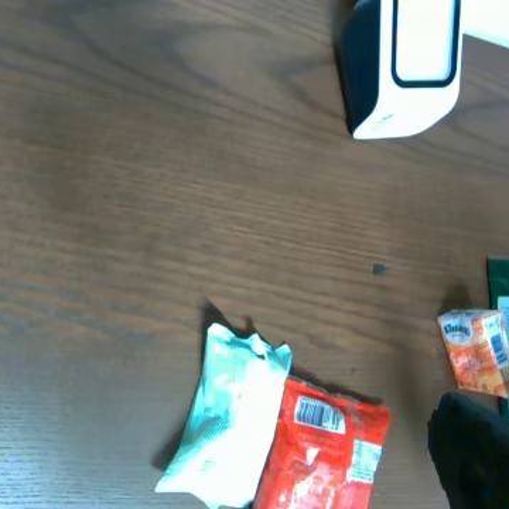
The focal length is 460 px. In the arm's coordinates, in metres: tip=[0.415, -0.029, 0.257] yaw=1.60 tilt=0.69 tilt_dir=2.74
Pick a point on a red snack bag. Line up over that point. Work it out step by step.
Red snack bag: pixel (332, 426)
Going straight down, the gripper lands at: (89, 352)
Error right in the picture ~ 0.188 m
Error up in the picture ~ -0.057 m
Picture right, in the arm's axes = (cos(yaw), sin(yaw)) = (cos(1.60), sin(1.60)) = (-0.029, 1.000)
Picture up, in the arm's axes = (-sin(yaw), cos(yaw)) = (-1.000, -0.029)
Move = error right * picture right + error up * picture up = 0.188 * (-0.029, 1.000) + (-0.057) * (-1.000, -0.029) = (0.052, 0.190) m
Goal = tip + move = (0.415, -0.029) + (0.052, 0.190) = (0.467, 0.161) m
Distance to move = sqrt(0.052**2 + 0.190**2) = 0.197 m
Lined up before moving (within 0.02 m)? 0.197 >= 0.02, so no
